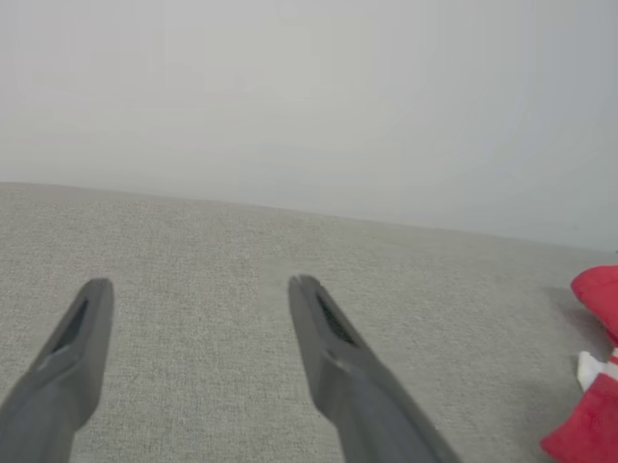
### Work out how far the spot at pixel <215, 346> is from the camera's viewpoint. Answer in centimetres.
27.2

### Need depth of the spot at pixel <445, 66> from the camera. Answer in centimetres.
60.5

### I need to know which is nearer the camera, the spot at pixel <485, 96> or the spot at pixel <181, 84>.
spot at pixel <181, 84>

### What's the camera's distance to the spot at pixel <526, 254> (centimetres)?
49.1

